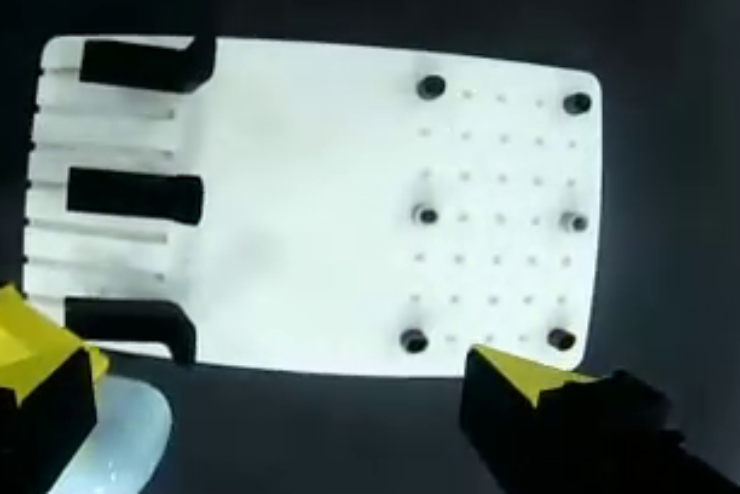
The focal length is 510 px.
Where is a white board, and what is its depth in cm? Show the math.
Position in the image: (313, 262)
Endpoints: (302, 372), (323, 45)
Apparent size = sqrt((323 - 302)^2 + (372 - 45)^2) = 328 px
True size: about 15.8 cm
Depth = focal length * true size / apparent size = 510 * 15.8 / 328 = 24.6 cm
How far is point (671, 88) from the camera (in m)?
0.244
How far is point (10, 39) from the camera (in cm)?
25.0
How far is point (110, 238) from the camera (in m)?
0.238
